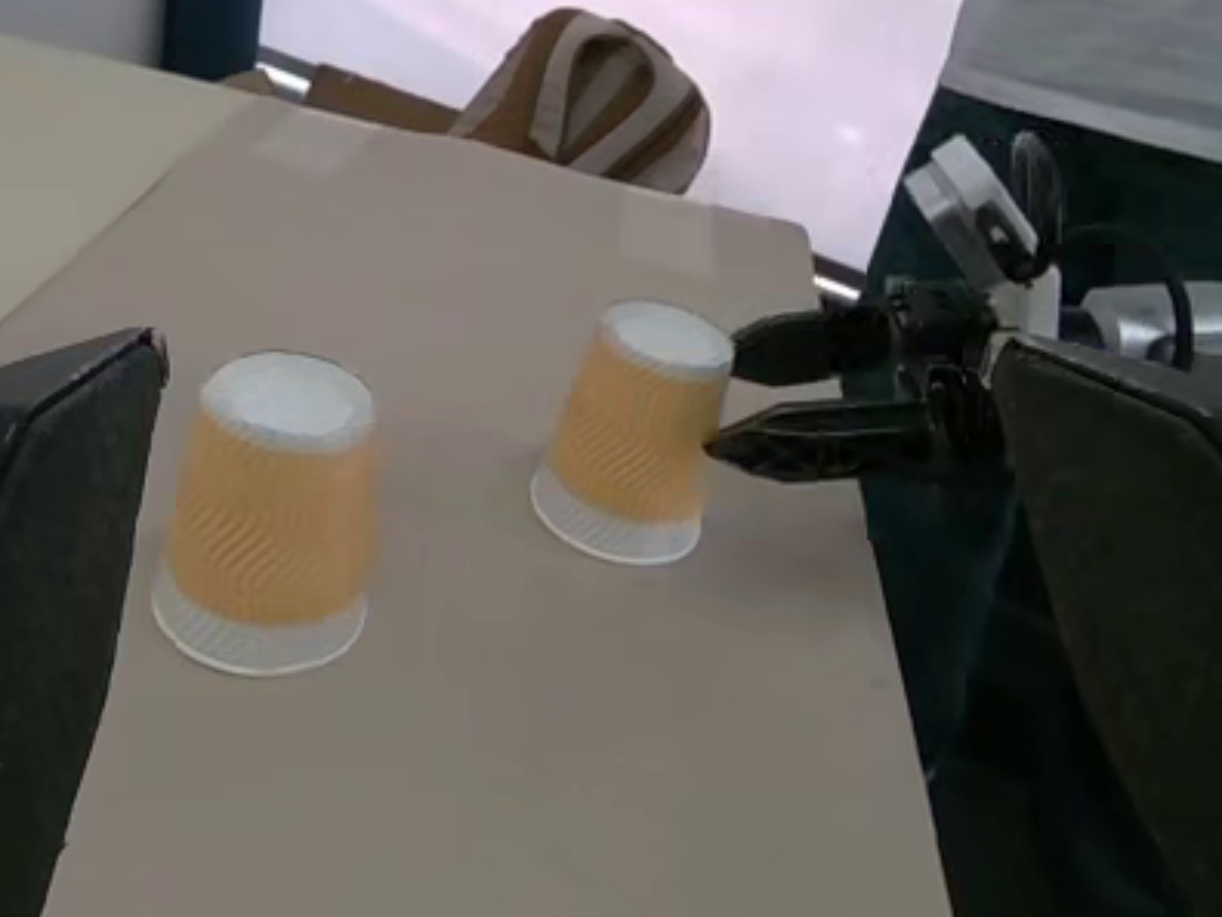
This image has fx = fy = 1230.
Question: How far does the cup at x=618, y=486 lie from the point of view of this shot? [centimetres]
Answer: 46.1 cm.

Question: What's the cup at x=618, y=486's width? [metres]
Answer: 0.053 m.

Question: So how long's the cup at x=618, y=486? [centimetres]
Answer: 10.1 cm.

